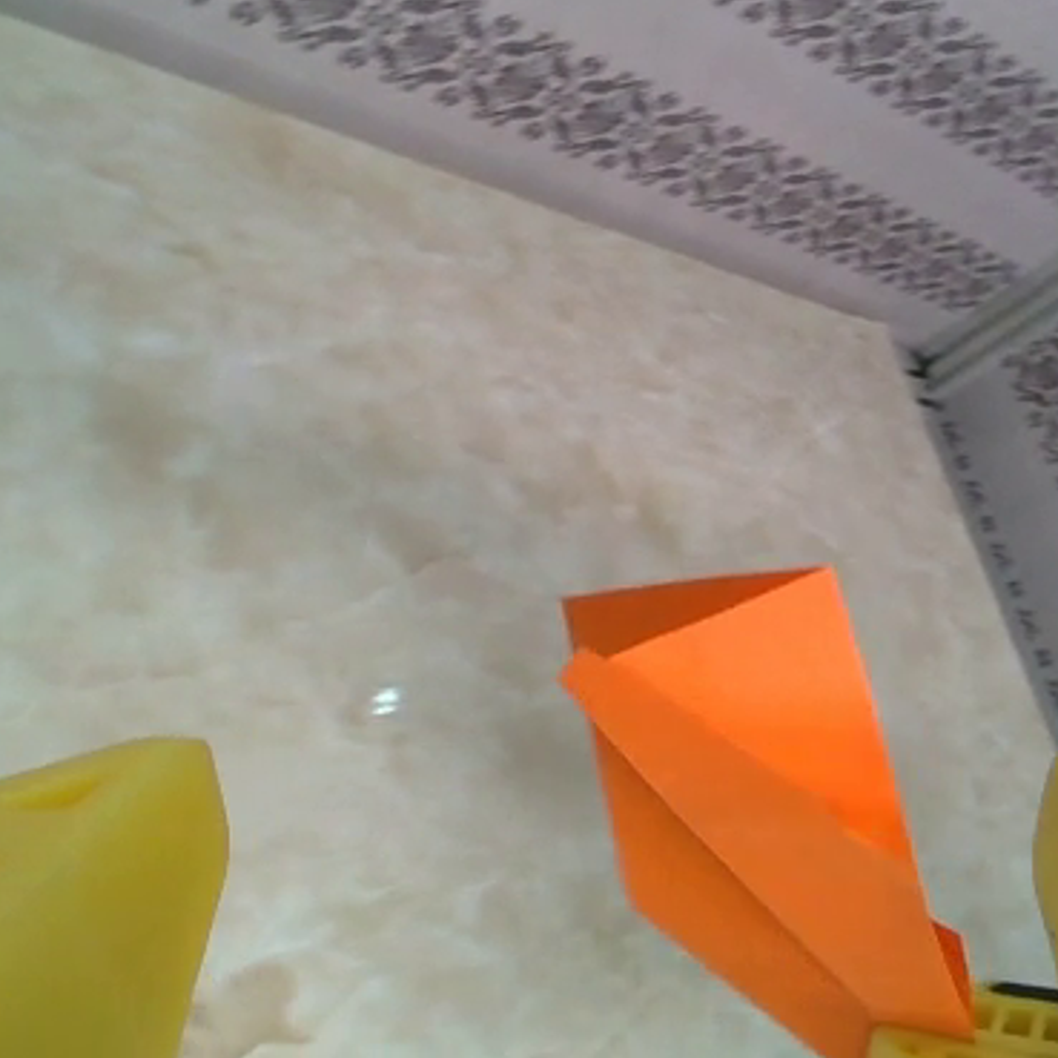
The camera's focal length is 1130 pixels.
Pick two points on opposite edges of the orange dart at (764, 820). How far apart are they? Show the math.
Physical span ≈ 7.8 cm
Opposite edges: (624, 868), (892, 777)
Span in the image = √((892 − 624)² + (868 − 777)²) = 283 px
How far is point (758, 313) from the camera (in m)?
0.812
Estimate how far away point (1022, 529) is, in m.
0.918
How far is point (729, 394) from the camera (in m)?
0.736
